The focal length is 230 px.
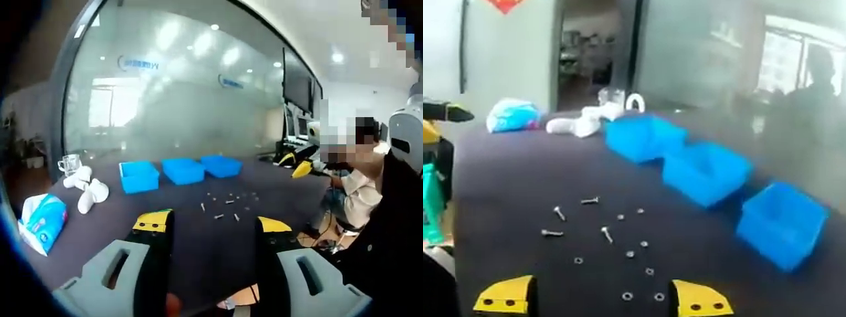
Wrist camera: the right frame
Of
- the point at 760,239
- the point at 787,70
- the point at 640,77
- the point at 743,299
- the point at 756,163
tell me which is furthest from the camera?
the point at 640,77

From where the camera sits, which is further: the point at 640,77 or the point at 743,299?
the point at 640,77

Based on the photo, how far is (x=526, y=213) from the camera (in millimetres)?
291

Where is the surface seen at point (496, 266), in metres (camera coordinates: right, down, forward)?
(-0.147, 0.117, 0.202)

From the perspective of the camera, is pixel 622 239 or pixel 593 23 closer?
pixel 622 239

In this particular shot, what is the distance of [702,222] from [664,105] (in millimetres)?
621

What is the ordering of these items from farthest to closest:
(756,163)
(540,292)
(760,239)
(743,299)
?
(756,163) → (760,239) → (743,299) → (540,292)

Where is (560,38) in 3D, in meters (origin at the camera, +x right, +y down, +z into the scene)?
(-0.531, -0.921, 1.543)

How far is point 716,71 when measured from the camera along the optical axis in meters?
0.671

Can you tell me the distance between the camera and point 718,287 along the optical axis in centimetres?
22.5

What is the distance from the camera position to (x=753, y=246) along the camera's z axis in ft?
0.952

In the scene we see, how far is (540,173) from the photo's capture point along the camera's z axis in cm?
39.2

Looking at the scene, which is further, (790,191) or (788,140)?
(788,140)

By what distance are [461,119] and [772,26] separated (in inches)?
29.05

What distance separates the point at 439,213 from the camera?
0.996 meters

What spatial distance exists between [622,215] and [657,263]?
0.301 feet

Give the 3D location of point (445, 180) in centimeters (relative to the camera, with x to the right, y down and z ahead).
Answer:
(-126.3, 13.2, 120.0)

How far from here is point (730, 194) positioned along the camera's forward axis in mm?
418

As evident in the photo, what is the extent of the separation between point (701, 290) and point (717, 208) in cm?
30.7

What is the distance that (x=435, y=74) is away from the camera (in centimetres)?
115.0

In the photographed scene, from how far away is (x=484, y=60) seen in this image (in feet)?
4.345

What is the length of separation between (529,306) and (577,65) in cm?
186.9

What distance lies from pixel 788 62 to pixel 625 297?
63.5 centimetres
